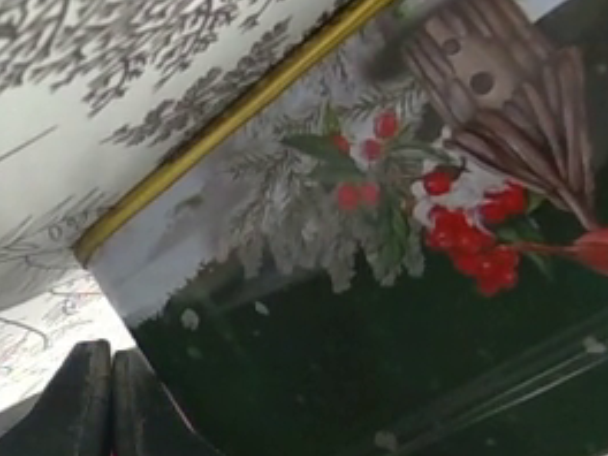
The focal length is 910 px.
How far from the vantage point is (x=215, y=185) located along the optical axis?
0.115 m

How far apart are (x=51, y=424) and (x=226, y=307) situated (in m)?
0.029

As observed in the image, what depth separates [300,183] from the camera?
0.362ft

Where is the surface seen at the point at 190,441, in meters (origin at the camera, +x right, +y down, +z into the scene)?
(-0.013, 0.023, 0.098)

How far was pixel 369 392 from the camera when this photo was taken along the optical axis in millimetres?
112

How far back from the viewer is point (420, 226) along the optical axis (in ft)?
0.345

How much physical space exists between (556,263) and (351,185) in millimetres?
23

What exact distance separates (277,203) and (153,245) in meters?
0.020

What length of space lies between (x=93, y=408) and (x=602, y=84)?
0.066 metres

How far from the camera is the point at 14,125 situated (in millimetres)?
70

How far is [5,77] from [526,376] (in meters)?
0.068

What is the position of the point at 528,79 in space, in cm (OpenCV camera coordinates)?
(2.2, -1.5, 9.8)

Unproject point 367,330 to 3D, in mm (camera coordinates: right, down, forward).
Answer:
(7, 12, 110)

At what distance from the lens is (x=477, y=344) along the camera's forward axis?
10.5 centimetres

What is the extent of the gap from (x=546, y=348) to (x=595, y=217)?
1.5 cm

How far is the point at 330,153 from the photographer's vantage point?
0.108 metres

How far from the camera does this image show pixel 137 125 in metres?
0.093

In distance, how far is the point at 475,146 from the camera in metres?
0.101
